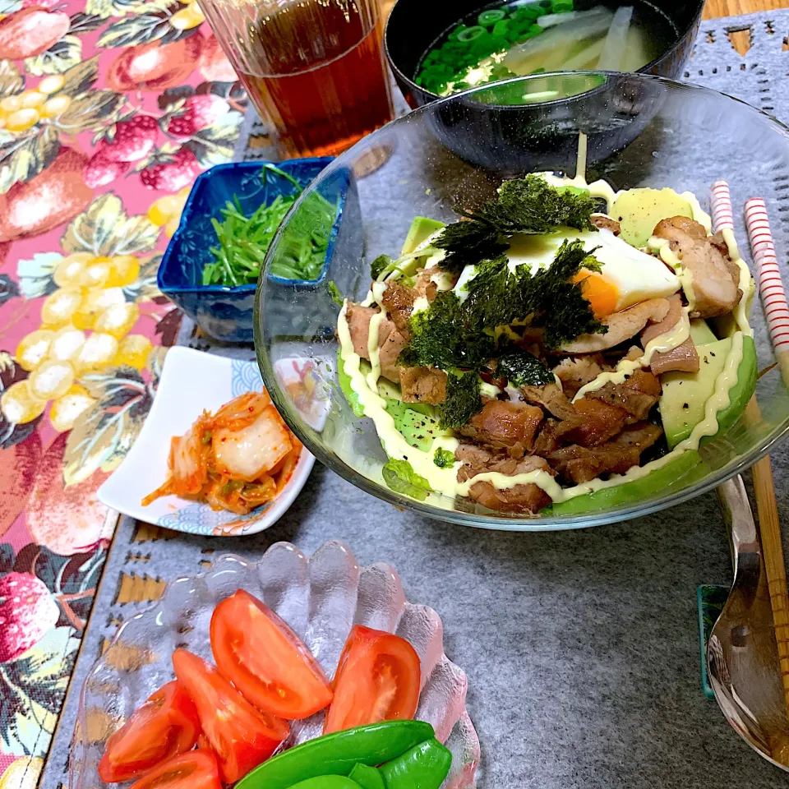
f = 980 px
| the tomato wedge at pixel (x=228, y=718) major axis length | 5.1cm |
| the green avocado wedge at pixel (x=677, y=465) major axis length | 8.7cm |
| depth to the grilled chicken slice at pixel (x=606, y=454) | 34.2cm |
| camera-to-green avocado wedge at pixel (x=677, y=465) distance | 33.6cm |
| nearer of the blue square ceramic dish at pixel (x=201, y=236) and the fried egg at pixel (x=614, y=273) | the fried egg |
